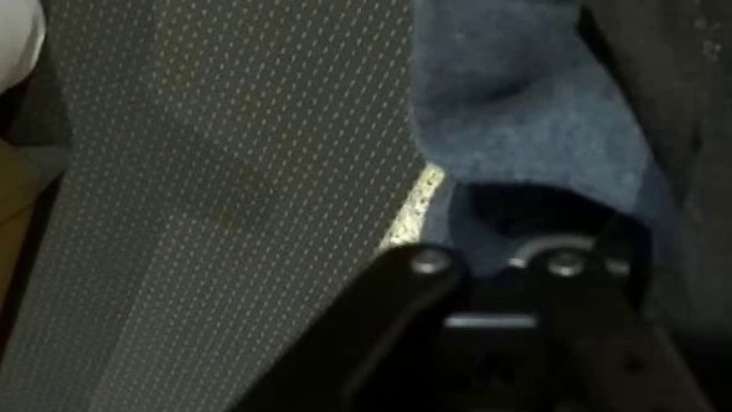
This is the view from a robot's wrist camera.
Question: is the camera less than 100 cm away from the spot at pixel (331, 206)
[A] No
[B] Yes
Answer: A

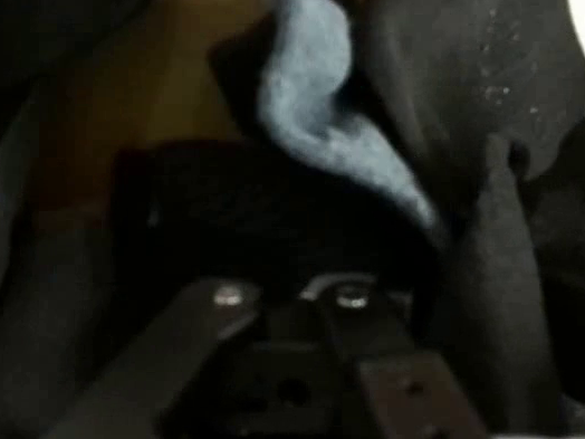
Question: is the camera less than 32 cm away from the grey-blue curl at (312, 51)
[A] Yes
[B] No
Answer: A

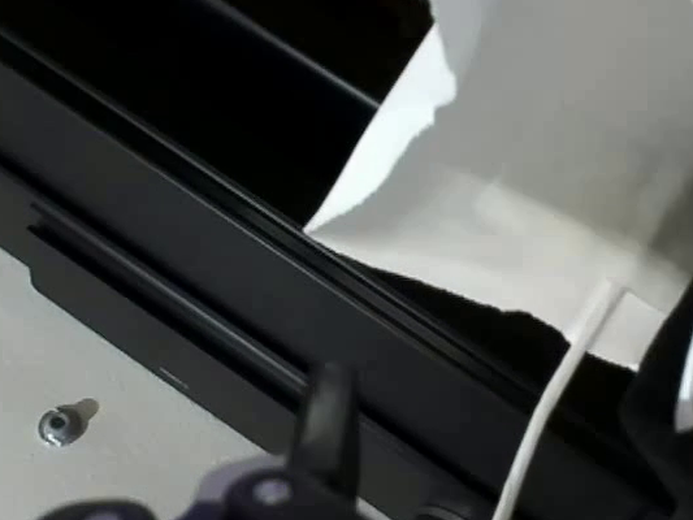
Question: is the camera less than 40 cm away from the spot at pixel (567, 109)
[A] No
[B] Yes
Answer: B

